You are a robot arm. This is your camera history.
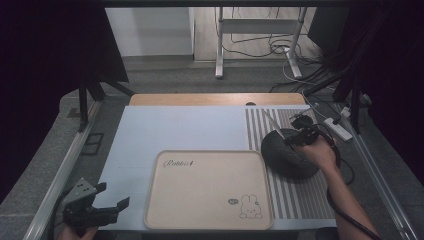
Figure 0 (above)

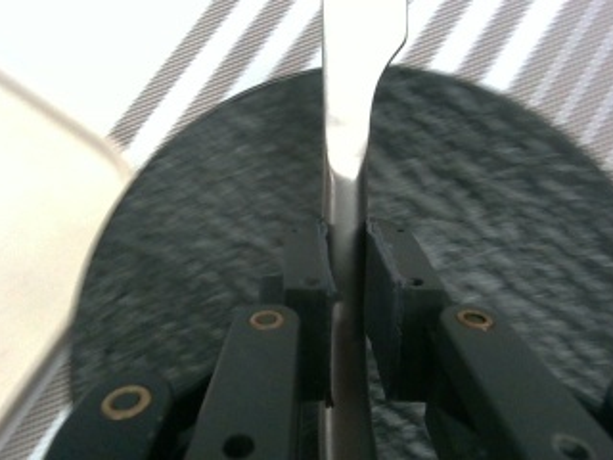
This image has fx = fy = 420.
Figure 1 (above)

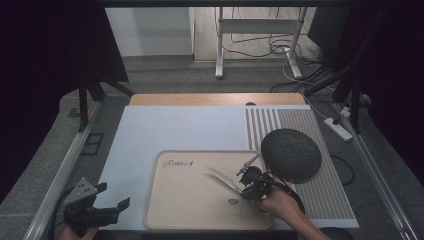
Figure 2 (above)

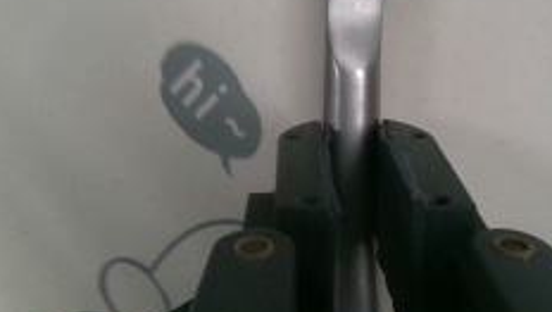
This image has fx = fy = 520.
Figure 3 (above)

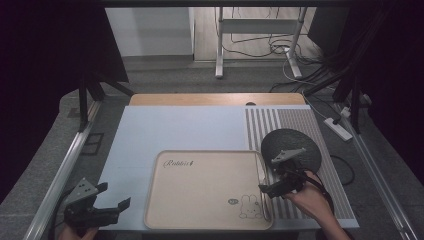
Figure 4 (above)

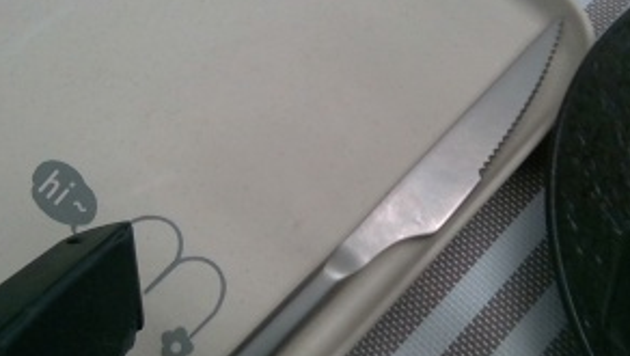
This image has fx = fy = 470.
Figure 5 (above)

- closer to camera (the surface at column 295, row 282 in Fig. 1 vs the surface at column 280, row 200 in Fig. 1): surface at column 295, row 282 in Fig. 1
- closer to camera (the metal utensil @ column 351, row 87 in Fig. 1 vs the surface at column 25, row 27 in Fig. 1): metal utensil @ column 351, row 87 in Fig. 1
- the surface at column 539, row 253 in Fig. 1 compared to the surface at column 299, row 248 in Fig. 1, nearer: surface at column 299, row 248 in Fig. 1
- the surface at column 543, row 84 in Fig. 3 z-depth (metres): 0.113
